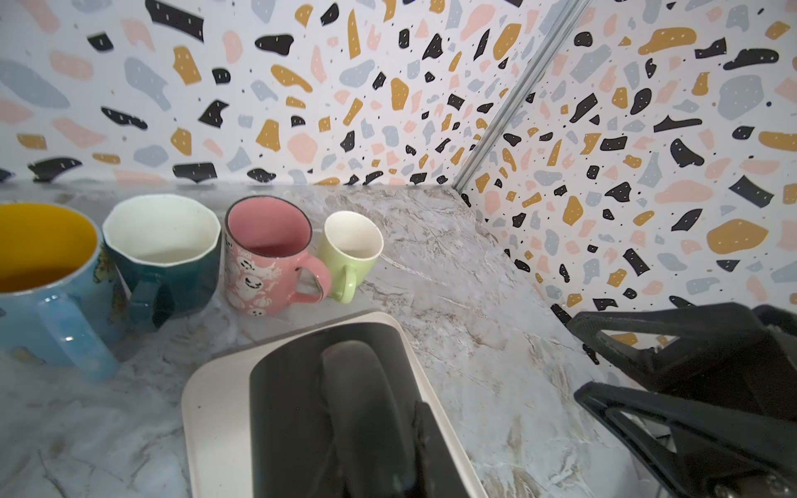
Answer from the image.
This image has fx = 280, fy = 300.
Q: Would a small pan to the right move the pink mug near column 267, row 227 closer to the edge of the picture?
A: Yes
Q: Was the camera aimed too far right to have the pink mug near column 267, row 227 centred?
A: Yes
